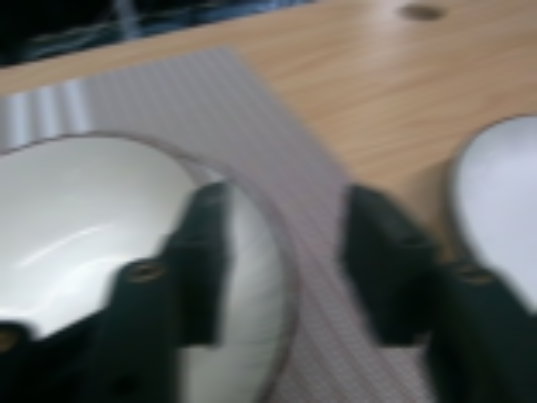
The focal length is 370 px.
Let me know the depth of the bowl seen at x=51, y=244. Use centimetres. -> 16.2cm.
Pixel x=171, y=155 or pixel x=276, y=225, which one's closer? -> Pixel x=171, y=155.
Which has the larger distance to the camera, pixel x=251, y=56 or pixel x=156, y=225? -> Pixel x=251, y=56.
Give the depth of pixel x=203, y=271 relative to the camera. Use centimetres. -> 7.6cm.
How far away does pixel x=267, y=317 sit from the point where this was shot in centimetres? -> 15.9cm.
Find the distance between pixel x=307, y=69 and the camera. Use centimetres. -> 34.3cm.
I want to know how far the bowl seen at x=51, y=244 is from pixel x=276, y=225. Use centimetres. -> 10.4cm.
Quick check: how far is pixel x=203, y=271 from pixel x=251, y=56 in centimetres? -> 32.5cm.
